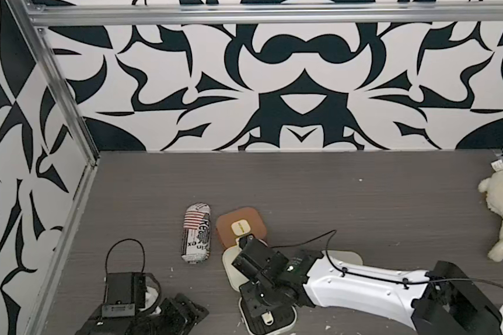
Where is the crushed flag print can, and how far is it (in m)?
(197, 227), 1.030 m
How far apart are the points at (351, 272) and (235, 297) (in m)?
0.40
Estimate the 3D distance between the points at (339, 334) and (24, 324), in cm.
68.3
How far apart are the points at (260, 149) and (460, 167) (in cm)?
57.5
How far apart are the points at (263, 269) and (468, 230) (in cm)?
59.2
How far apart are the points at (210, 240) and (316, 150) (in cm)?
42.2
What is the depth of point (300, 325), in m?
0.92
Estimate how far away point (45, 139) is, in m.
1.05
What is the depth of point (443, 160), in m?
1.27
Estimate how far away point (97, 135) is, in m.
1.23
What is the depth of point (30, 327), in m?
0.97
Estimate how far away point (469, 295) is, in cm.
53.9
